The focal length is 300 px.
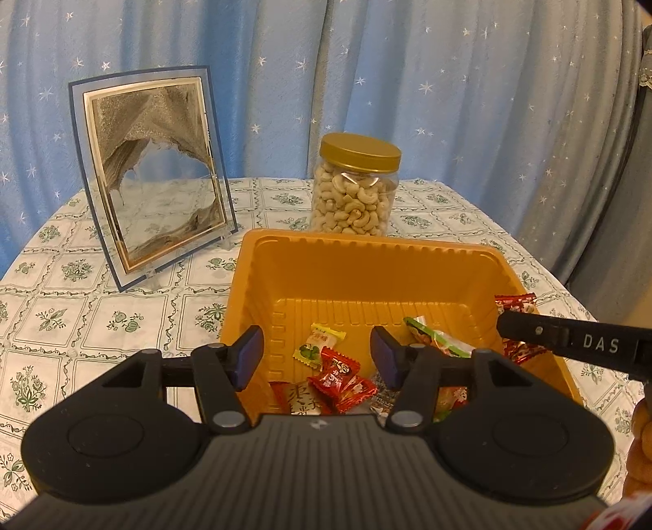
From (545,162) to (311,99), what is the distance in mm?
875

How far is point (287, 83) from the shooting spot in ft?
1.580

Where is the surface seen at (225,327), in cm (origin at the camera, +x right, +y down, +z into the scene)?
(-6.0, 4.5, 18.9)

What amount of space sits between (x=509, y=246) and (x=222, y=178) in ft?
1.517

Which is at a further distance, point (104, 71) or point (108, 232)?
point (104, 71)

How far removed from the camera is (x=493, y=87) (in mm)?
625

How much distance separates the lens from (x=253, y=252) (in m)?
0.255

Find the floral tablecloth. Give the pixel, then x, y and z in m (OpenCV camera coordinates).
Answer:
[82,318], at (-0.243, 0.062, 0.239)

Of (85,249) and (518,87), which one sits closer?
(85,249)

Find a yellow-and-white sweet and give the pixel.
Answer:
(322,341)

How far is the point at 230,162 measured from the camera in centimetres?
57.1

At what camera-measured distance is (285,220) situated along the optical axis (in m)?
0.444

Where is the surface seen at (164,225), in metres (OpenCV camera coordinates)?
(-0.167, -0.036, 0.301)

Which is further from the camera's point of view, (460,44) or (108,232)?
(460,44)

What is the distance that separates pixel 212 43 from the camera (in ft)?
1.498

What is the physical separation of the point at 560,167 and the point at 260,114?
108.6 cm

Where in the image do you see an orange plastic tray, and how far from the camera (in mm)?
[367,261], 290 mm

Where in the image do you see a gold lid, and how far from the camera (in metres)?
(360, 152), 0.303 metres

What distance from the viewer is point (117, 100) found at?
22.1 cm

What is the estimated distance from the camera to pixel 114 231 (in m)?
0.252

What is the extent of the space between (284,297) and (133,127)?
23.5cm
